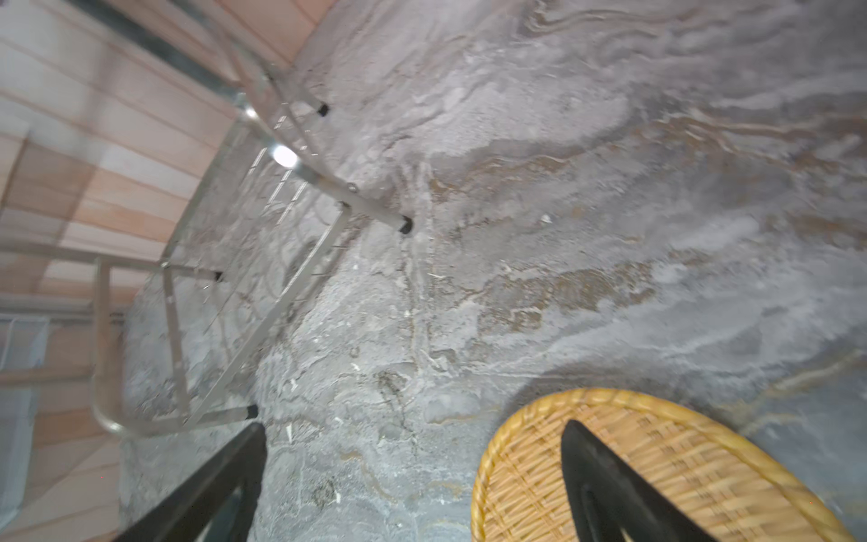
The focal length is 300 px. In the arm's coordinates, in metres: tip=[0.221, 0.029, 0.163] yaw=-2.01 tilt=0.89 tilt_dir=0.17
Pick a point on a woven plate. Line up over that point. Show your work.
Woven plate: at (711, 473)
Going straight down, the gripper lands at: (532, 381)
Error right in the picture: about 0.086 m
Error up in the picture: about -0.033 m
Picture right, in the arm's axes = (cos(yaw), sin(yaw)) = (cos(-2.01), sin(-2.01)) = (-0.425, -0.905)
Picture up, in the arm's axes = (-sin(yaw), cos(yaw)) = (0.905, -0.425)
Move = error right * picture right + error up * picture up = 0.086 * (-0.425, -0.905) + (-0.033) * (0.905, -0.425) = (-0.066, -0.064) m
New position = tip + move = (0.221, 0.029) + (-0.066, -0.064) = (0.155, -0.035) m
Distance to move = sqrt((-0.066)^2 + (-0.064)^2) = 0.092 m
Lined up before moving (within 0.02 m)? 0.092 >= 0.02, so no
